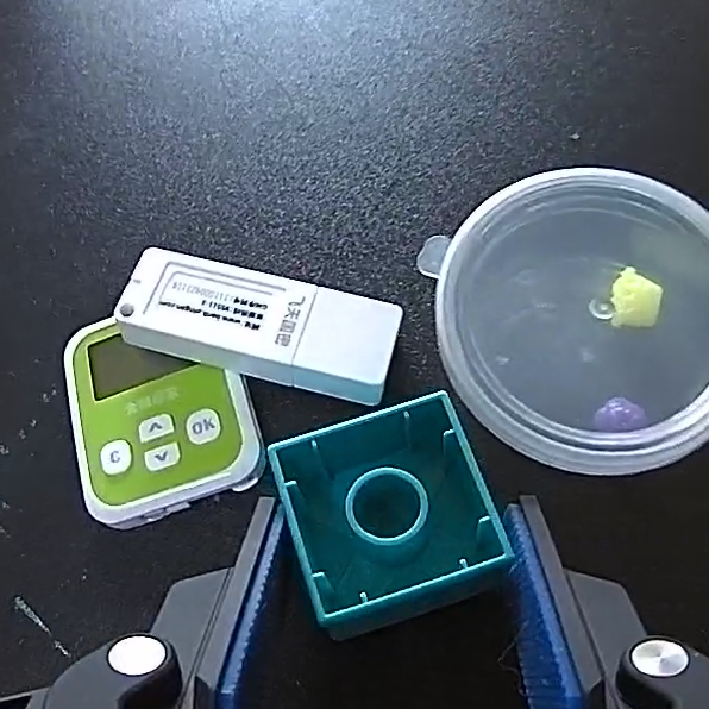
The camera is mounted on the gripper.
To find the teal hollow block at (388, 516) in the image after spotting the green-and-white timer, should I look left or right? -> right
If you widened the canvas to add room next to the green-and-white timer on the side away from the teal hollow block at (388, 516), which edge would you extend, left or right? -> left
